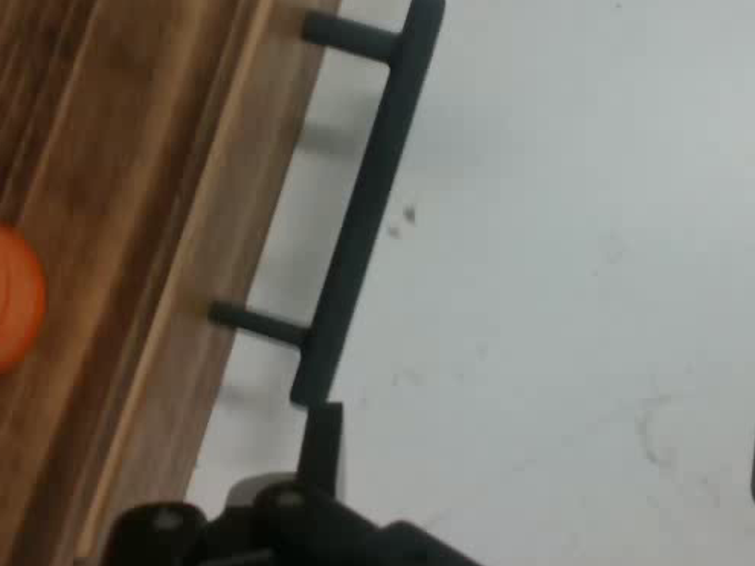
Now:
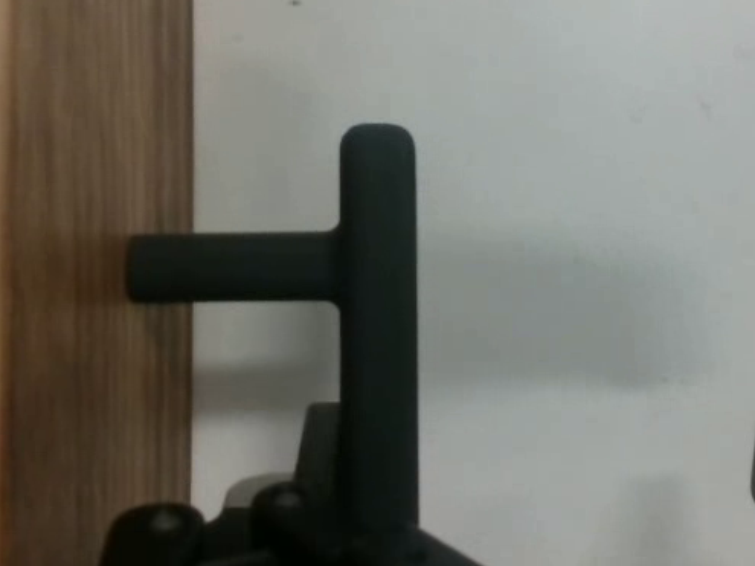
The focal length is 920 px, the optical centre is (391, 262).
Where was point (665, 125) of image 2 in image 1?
out of view
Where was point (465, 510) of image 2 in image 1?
[641, 293]
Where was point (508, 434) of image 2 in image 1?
[677, 259]
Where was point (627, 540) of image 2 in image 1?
[728, 334]
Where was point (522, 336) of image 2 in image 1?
[699, 210]
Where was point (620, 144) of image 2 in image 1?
out of view
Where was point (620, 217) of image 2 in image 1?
out of view
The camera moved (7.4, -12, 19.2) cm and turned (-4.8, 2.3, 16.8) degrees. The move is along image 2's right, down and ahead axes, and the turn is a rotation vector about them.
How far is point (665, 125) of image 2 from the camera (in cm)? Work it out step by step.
Same point in image 1: out of view, so can't triangulate
Depth: about 25.1 cm
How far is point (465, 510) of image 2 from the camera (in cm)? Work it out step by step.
Same point in image 1: (641, 293)
Lens distortion: small
Without the rotation = (641, 293) rotated by (4.8, -2.3, -16.8) degrees = (590, 149)
Shift in y = 149 - 510 = -361 px
Pixels from centre = 149 - 262 = -113 px
Depth = (focal length * move down - pixels from centre * move ahead) / shift = (920 * (-12) - (-113) * 19.2) / (-361) = (-11040 - (-2169.6)) / (-361) = -8870.4 / (-361) = 24.6 cm
